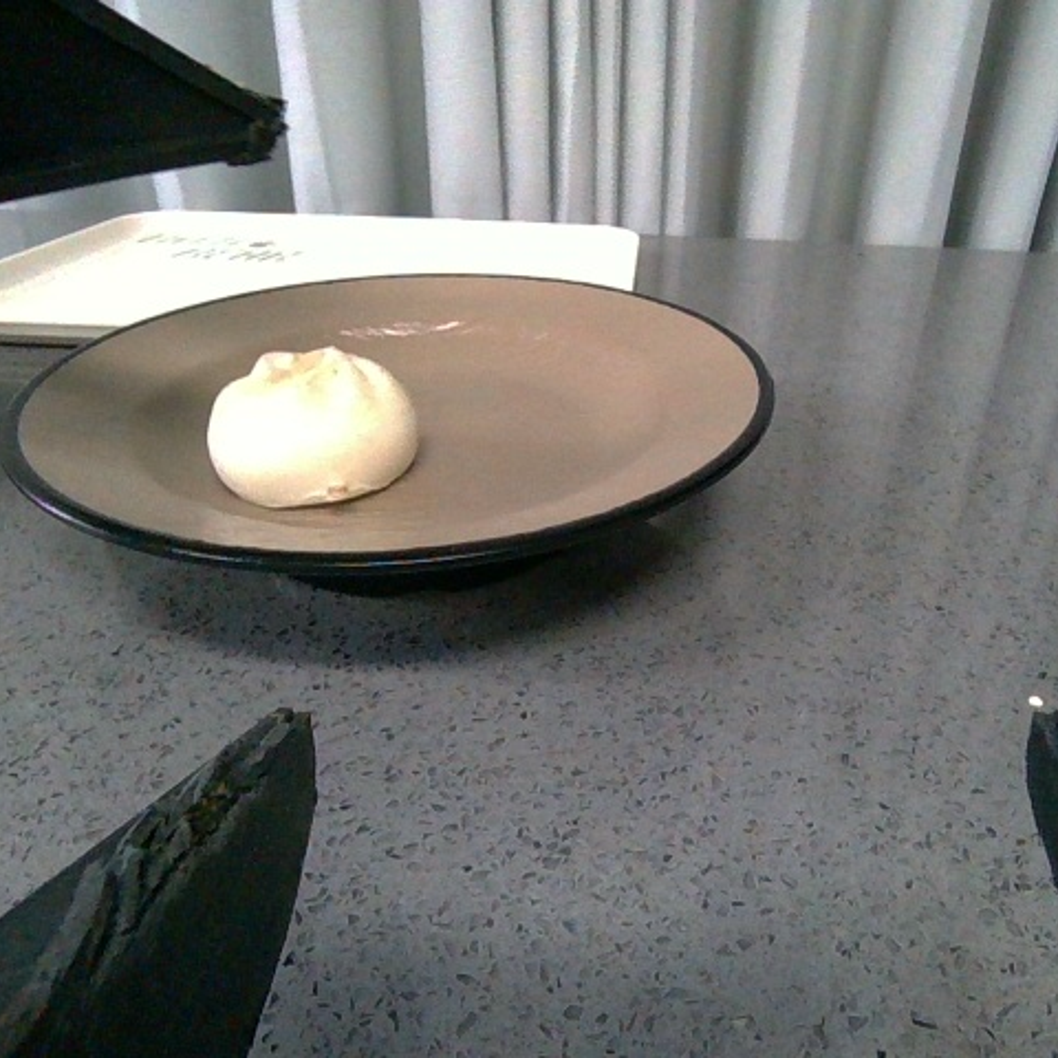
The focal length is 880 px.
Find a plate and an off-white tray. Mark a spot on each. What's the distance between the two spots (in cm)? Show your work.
Plate: pixel (576, 406), depth ~ 30.7 cm
Off-white tray: pixel (126, 270), depth ~ 57.1 cm
Gap across the image ~ 32.4 cm
Depth gap = 57.1 - 30.7 = 26.4 cm
Distance = sqrt(gap across the image**2 + depth gap**2) = sqrt(32.4**2 + 26.4**2) = 41.8 cm
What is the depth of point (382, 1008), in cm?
14.6
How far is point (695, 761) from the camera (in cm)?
19.5
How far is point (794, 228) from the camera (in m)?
0.69
